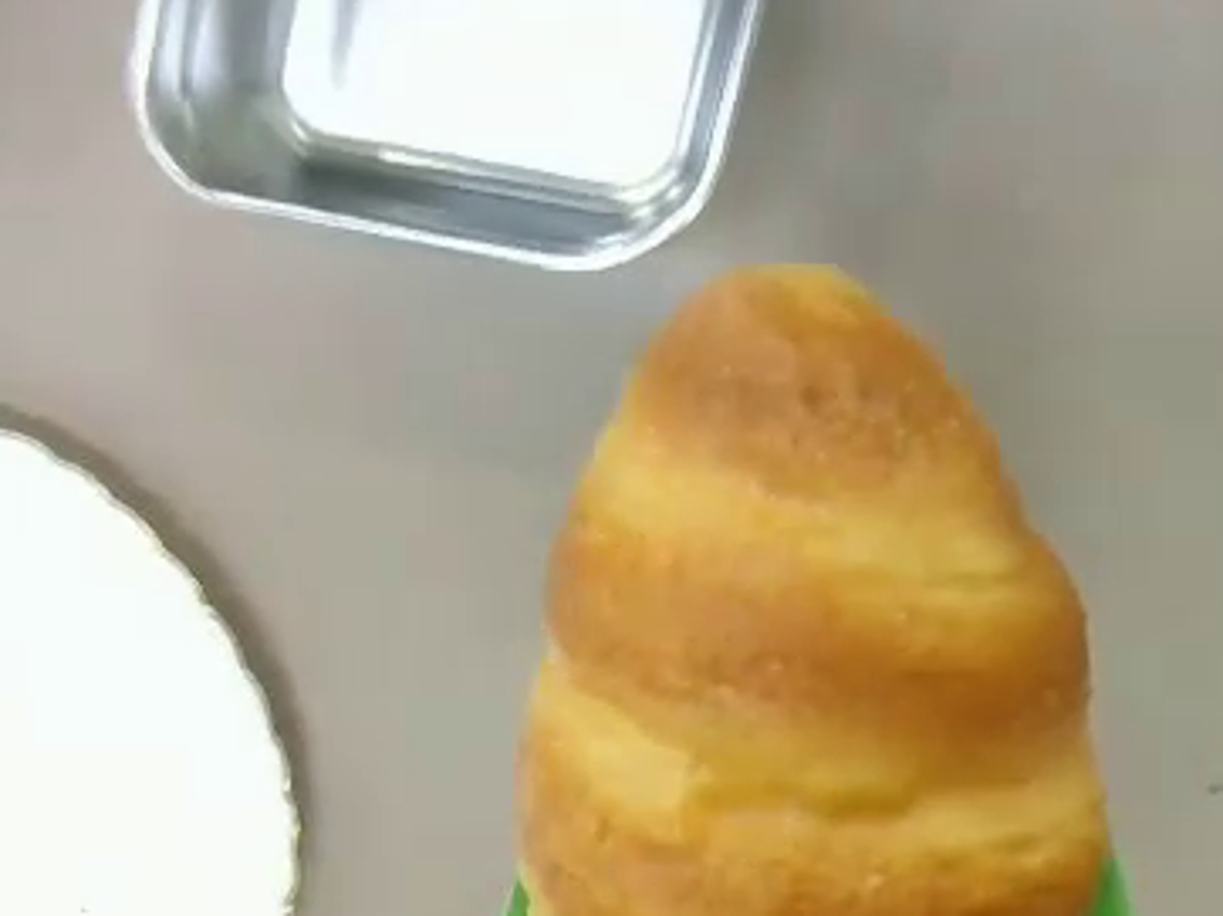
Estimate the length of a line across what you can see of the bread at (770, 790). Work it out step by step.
Physical span ≈ 5.3 cm
Edge pixels: (521, 790), (1103, 790)
Span in pixels = 1103 - 521 = 582 px
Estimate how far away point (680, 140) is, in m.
0.270
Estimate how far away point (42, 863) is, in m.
0.336
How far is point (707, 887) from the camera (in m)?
0.097
